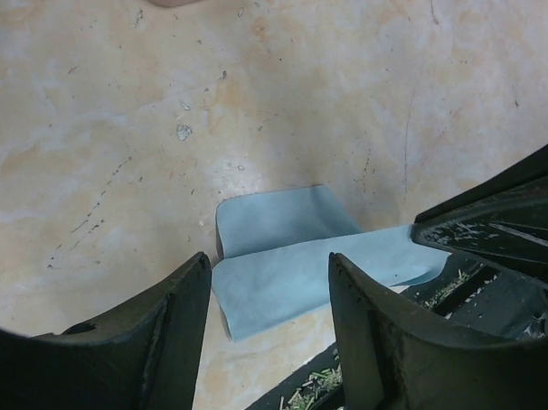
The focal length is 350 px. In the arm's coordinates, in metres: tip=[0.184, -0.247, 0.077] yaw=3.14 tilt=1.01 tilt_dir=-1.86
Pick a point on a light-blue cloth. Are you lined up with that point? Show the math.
Light-blue cloth: at (279, 237)
Spot straight below the gripper: (226, 258)
Offset right in the picture ≈ 0.035 m
Offset up in the picture ≈ 0.013 m
Picture right, in the arm's axes = (cos(yaw), sin(yaw)) = (cos(3.14), sin(3.14)) = (-1.000, 0.002)
Picture up, in the arm's axes = (-sin(yaw), cos(yaw)) = (-0.002, -1.000)
Move = offset right × picture right + offset up × picture up = 0.035 × (-1.000, 0.002) + 0.013 × (-0.002, -1.000) = (-0.035, -0.013) m
Goal = tip + move = (0.184, -0.247) + (-0.035, -0.013) = (0.149, -0.260) m
Length of the move = √((-0.035)² + (-0.013)²) = 0.037 m
Lined up (within 0.02 m)? 0.037 ≥ 0.02, so no
